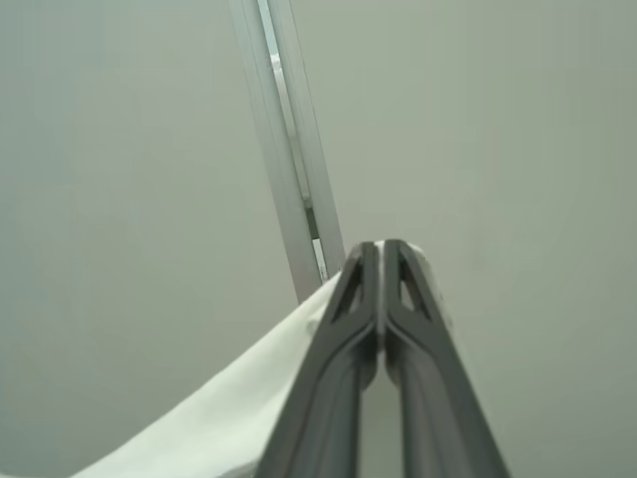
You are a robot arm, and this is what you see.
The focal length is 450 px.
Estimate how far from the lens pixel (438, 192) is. Its depth is about 497 mm.
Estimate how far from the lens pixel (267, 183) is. Its depth is about 556 mm.
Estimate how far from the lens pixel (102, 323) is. Its depth is about 635 mm.
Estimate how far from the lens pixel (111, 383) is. Its depth is about 645 mm.
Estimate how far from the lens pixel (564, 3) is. Its depth is about 422 mm.
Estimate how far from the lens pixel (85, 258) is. Its depth is about 626 mm.
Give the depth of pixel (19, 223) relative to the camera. The camera is 638 mm from pixel (19, 223).
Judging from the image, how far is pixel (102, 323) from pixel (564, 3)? They're about 680 mm apart.
